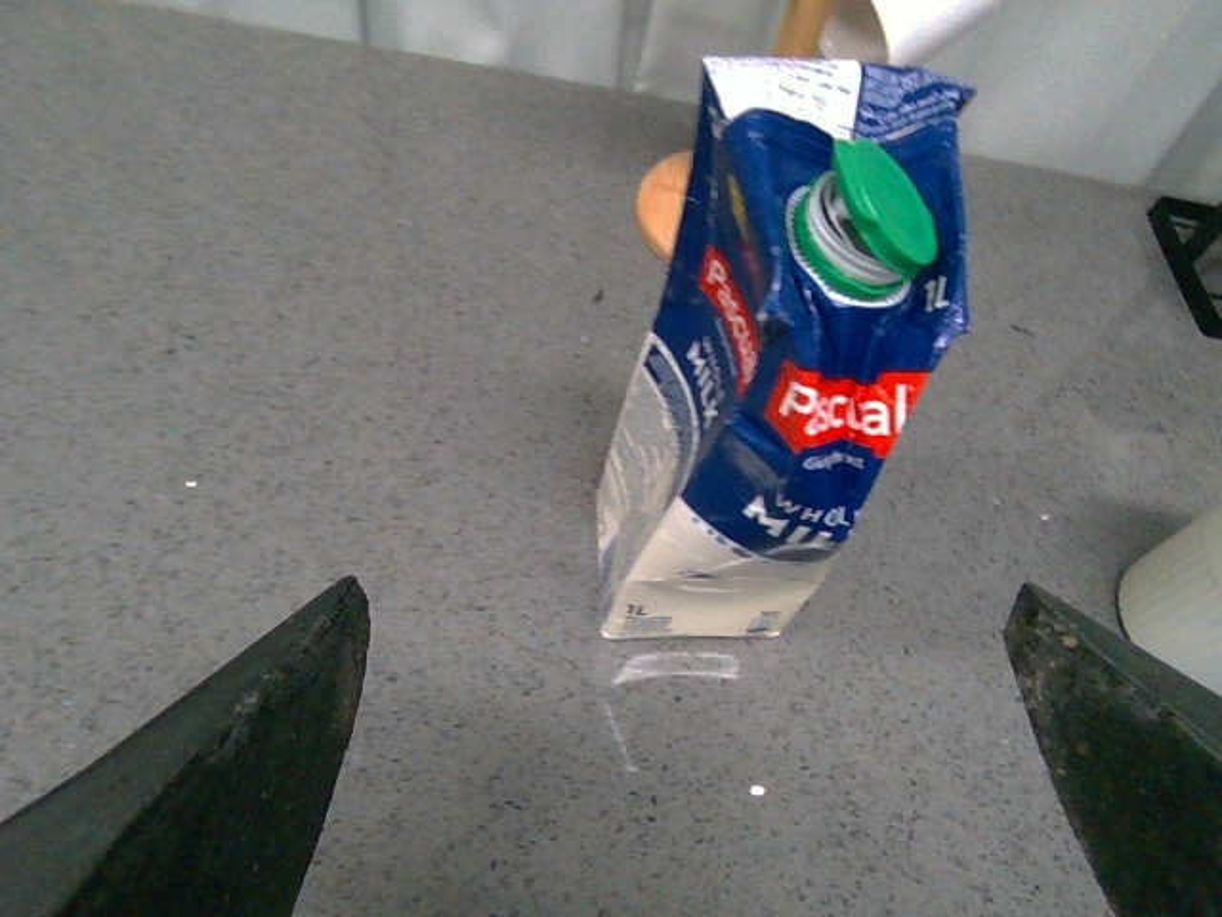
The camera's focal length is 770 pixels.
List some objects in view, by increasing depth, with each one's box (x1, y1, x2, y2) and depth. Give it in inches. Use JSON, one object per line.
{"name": "blue milk carton", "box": [598, 57, 972, 638], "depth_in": 6.5}
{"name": "white cylindrical object", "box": [1117, 510, 1222, 693], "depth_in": 12.4}
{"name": "wooden paper towel holder", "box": [636, 0, 832, 262], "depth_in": 18.3}
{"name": "black plastic object", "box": [1148, 197, 1222, 338], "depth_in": 20.9}

